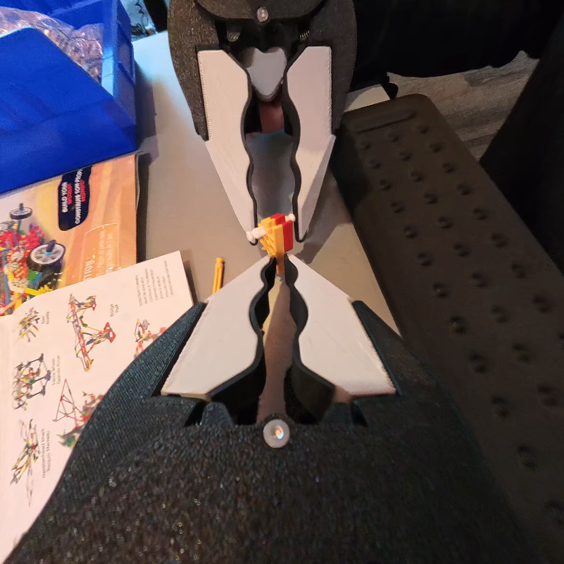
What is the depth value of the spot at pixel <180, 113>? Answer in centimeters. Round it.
27
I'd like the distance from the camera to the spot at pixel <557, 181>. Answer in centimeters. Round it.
16
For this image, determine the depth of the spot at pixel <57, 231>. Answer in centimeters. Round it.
22
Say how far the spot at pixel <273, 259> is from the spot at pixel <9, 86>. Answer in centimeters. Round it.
25
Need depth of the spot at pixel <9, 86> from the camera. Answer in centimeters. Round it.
18
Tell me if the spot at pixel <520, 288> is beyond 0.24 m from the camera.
no
